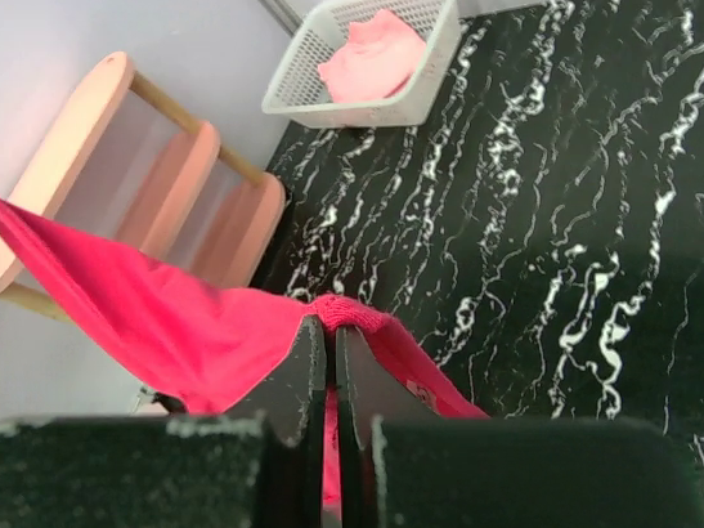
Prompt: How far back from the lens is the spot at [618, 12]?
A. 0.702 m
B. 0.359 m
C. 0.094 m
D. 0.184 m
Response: A

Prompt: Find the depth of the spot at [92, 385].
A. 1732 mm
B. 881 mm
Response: B

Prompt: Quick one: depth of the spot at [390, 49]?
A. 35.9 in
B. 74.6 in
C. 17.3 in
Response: A

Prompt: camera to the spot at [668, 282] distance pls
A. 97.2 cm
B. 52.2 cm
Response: B

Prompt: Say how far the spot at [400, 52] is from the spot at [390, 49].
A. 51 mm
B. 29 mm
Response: B

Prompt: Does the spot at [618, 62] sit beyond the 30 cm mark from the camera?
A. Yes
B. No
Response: A

